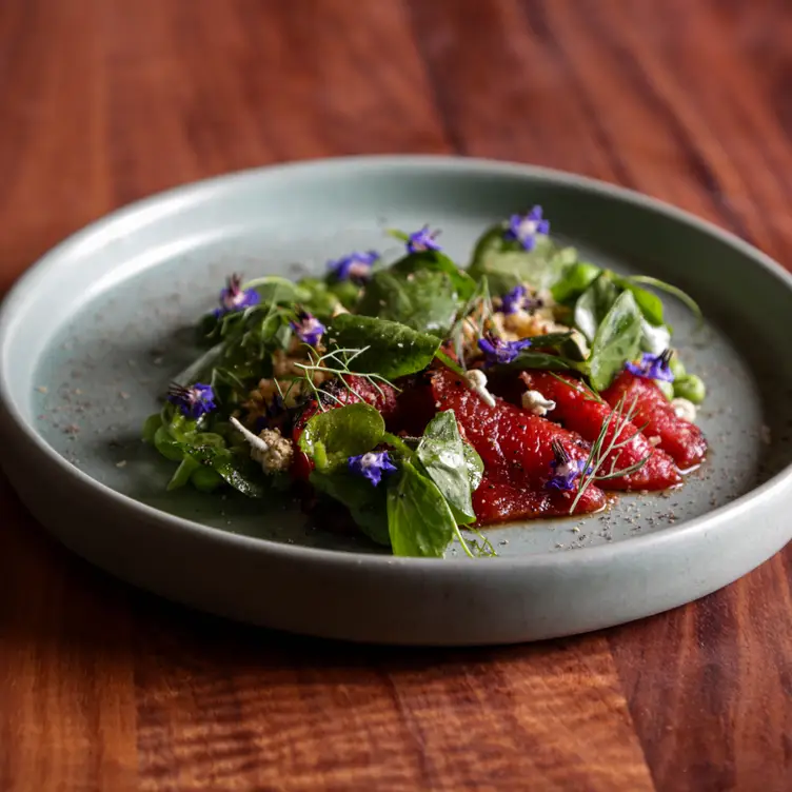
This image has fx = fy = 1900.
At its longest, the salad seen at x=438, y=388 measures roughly 7 inches.
